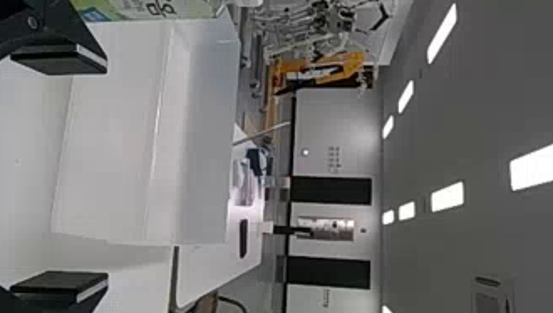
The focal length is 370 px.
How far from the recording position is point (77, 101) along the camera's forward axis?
315 millimetres

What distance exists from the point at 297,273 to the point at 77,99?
769.2cm

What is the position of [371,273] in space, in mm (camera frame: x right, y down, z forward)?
(1990, 2476, 7598)

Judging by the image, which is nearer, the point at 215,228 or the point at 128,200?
the point at 128,200

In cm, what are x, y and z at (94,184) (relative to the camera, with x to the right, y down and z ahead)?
(-14.9, 2.3, 29.3)

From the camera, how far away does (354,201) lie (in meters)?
7.684

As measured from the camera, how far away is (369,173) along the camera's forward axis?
7.862m

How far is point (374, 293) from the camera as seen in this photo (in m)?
7.568

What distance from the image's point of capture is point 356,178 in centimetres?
782.3

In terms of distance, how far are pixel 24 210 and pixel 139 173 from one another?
0.088 meters

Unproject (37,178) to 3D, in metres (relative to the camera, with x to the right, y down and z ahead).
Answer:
(-0.189, 0.017, 0.282)

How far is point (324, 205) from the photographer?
25.474 feet

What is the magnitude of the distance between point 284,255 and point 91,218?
25.156 feet

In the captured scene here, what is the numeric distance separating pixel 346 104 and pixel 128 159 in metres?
8.135

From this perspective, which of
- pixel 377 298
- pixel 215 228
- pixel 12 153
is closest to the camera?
pixel 12 153

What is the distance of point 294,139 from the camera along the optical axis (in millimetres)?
8010

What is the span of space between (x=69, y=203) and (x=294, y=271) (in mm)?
7678

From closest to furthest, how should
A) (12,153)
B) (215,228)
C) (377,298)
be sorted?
1. (12,153)
2. (215,228)
3. (377,298)

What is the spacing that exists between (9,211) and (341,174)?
775.2 centimetres

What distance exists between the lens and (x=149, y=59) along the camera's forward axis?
1.016ft

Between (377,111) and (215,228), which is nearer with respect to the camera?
(215,228)

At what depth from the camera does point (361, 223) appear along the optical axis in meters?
7.729

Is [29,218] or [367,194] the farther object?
[367,194]
